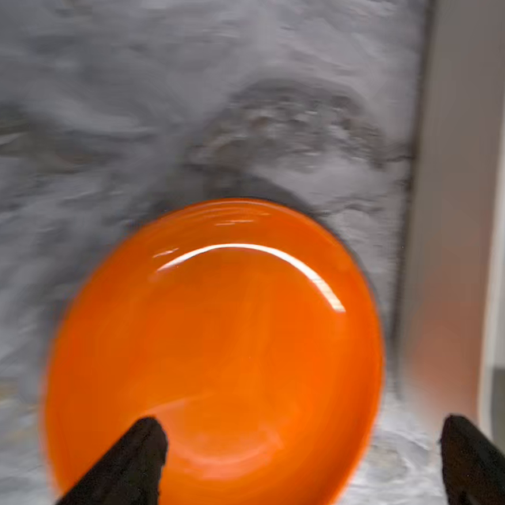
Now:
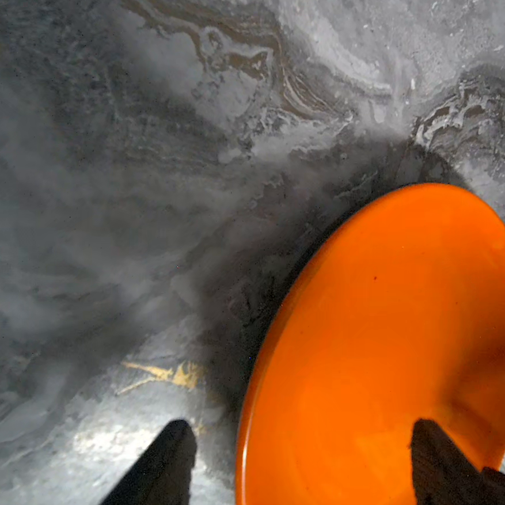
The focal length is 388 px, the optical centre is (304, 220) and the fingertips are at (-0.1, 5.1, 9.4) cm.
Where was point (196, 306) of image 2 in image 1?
out of view
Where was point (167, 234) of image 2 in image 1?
out of view
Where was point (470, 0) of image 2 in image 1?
[224, 36]
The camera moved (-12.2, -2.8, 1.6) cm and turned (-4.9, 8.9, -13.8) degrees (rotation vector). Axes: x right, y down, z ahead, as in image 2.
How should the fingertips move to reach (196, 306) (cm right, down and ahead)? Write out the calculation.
Same point in image 1: out of view, so can't triangulate
Estimated depth ≈ 12.2 cm
Right of the camera ≈ -3.4 cm
Down from the camera ≈ 2.5 cm
Offset = (right, down, depth) − fingertips = (-3.4, 2.5, 12.2) − (-0.1, 5.1, 9.4) = (-3.3, -2.6, 2.8) cm
Would the fingertips close on that exact spot? no
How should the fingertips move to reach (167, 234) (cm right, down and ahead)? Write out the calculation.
Same point in image 1: out of view, so can't triangulate
Estimated depth ≈ 11.6 cm
Right of the camera = (x − centre x) × depth / focal length = (167 − 304) × 11.6 / 388 = -4.1 cm
Down from the camera = (y − centre y) × depth / focal length = (234 − 220) × 11.6 / 388 = 0.4 cm
Offset = (right, down, depth) − fingertips = (-4.1, 0.4, 11.6) − (-0.1, 5.1, 9.4) = (-4.0, -4.7, 2.2) cm
Would the fingertips close on that exact spot? no
